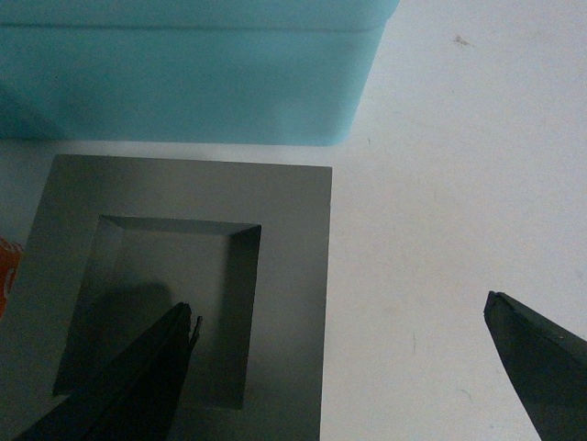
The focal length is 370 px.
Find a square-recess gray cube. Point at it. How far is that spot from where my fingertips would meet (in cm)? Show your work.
Where the fingertips would meet: pixel (322, 307), depth ≈ 10.0 cm
Square-recess gray cube: pixel (285, 277), depth ≈ 10.7 cm
Forward = object depth - fingertip depth = 10.7 - 10.0 = 0.7 cm
Right of the fingertips ≈ -1.0 cm
Down from the fingertips ≈ -0.7 cm
Straight-line distance = √(forward² + right² + down²) = √(0.7² + (-1.0)² + (-0.7)²) = 1.4 cm
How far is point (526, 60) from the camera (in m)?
0.227
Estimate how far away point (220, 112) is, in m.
0.176
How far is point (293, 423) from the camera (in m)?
0.094
